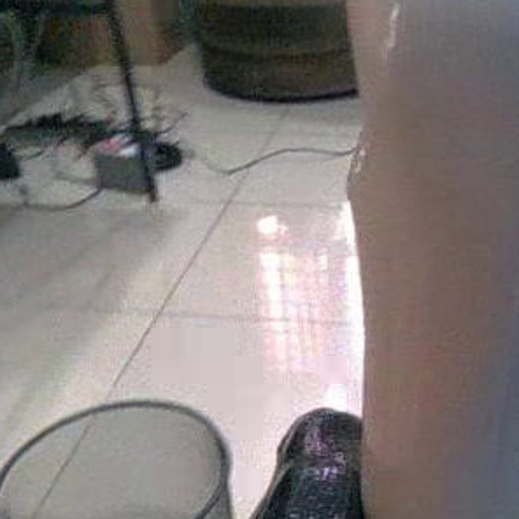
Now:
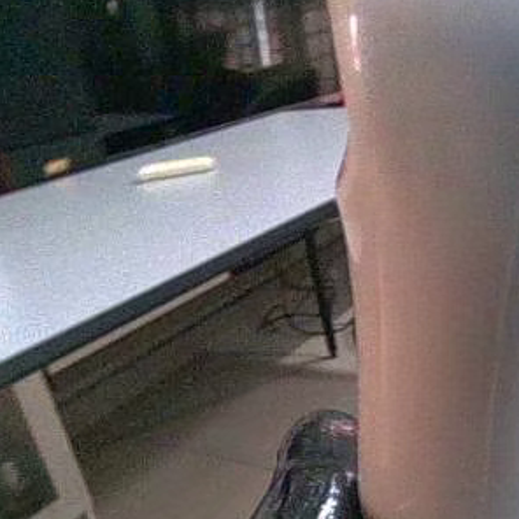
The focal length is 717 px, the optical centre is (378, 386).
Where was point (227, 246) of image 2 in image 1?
out of view
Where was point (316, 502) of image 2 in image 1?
on the gripper
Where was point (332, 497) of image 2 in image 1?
on the gripper
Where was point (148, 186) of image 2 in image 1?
out of view
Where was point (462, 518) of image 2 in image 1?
moved
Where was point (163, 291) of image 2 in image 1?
out of view
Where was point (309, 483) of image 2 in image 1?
on the gripper
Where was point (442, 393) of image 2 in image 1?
moved
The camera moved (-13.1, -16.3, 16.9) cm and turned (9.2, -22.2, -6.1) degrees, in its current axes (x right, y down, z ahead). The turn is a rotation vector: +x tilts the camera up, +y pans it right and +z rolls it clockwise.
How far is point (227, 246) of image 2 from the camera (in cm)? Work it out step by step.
Same point in image 1: out of view, so can't triangulate
Estimated depth ≈ 68.8 cm
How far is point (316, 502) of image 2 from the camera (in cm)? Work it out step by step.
Same point in image 1: it moves with the camera, so can't triangulate
Estimated depth ≈ 7.0 cm
